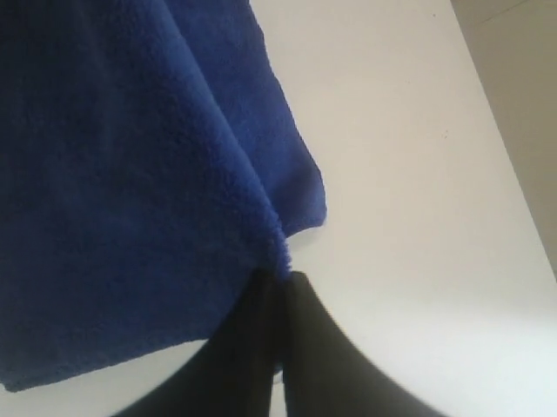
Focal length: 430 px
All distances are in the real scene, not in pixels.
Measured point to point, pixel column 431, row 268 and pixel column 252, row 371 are 31 cm apart.
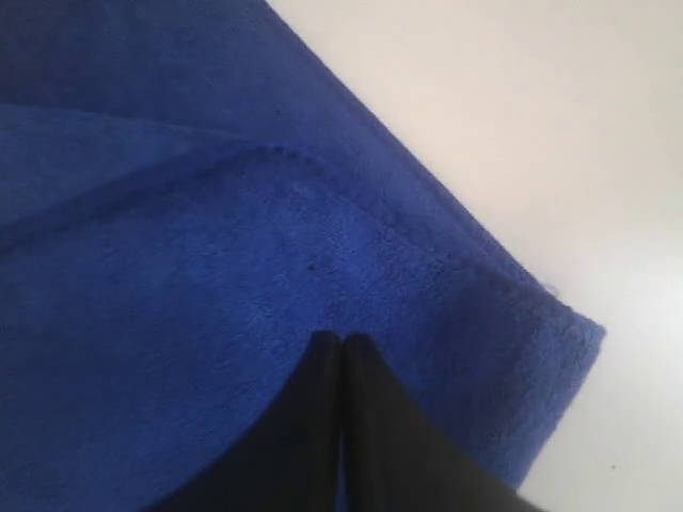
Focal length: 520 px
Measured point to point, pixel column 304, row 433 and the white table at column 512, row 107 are 14 cm apart.
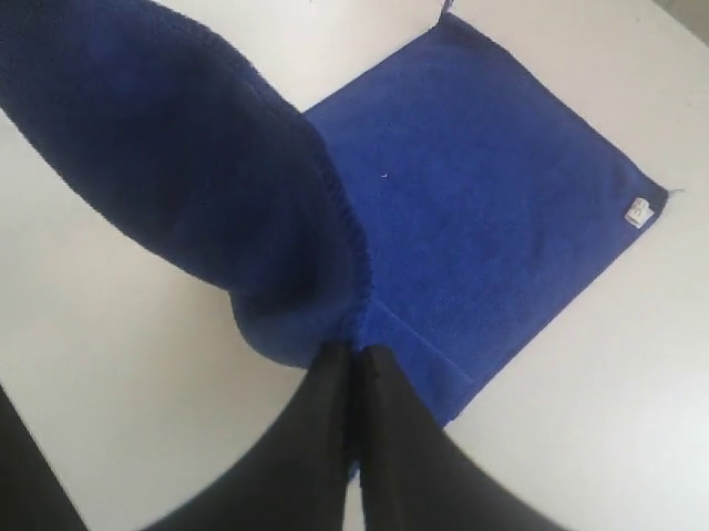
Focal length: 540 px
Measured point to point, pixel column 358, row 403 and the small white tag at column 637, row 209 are 49 cm apart.
